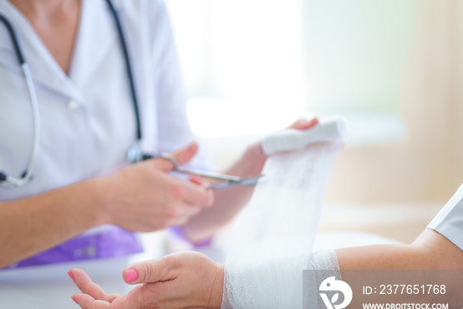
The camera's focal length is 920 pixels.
**Question:** From the camera, how far is the scissors at 213,175? Tell me briefly.
**Answer:** Somewhere near 125.3 centimeters.

